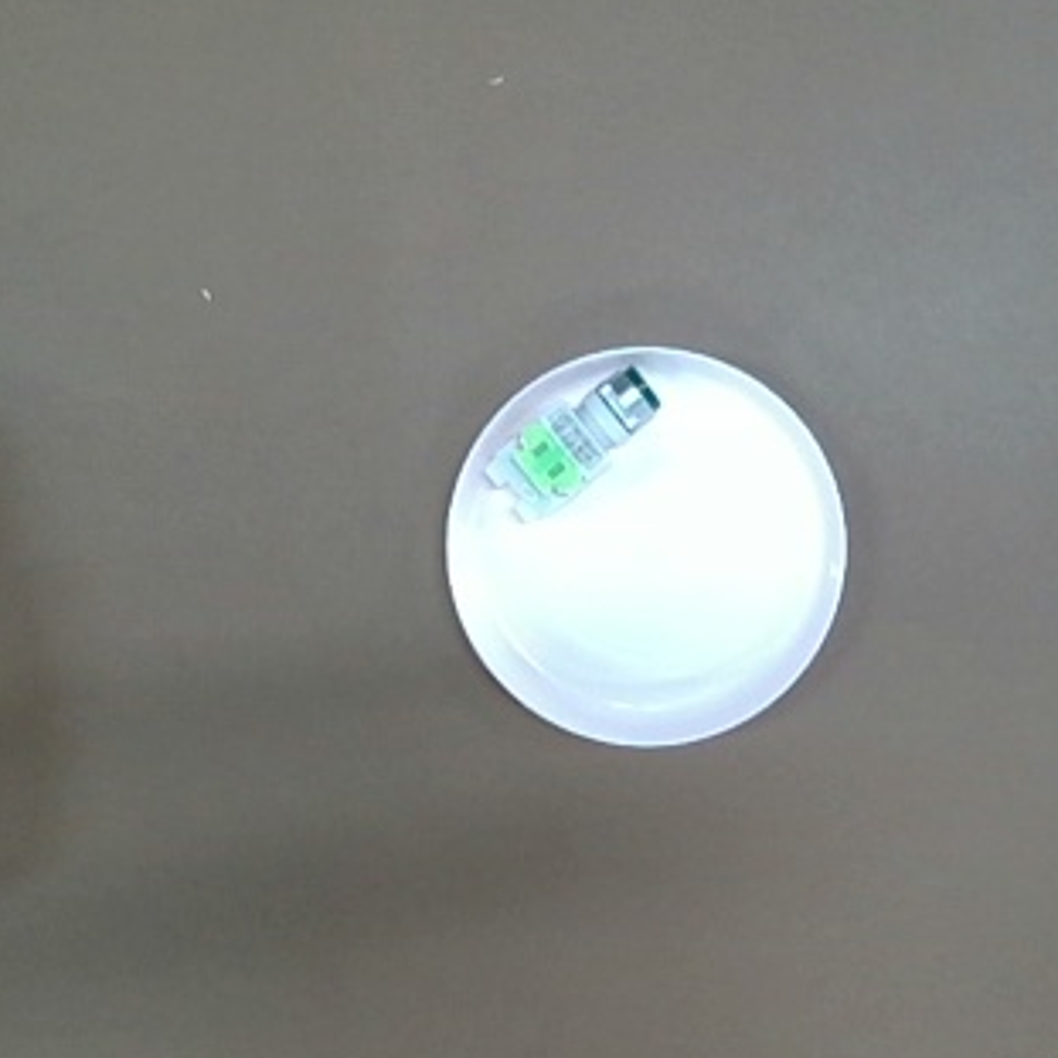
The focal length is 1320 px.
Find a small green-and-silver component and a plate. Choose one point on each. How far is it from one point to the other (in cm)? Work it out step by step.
Small green-and-silver component: at (569, 443), depth ~ 59.3 cm
Plate: at (654, 610), depth ~ 62.6 cm
Gap in the image plane ~ 8.3 cm
Depth gap = 62.6 - 59.3 = 3.3 cm
Distance = sqrt(gap in the image plane**2 + depth gap**2) = sqrt(8.3**2 + 3.3**2) = 8.9 cm
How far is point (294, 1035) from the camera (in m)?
0.654
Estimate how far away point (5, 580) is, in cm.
63.0
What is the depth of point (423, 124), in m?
0.605
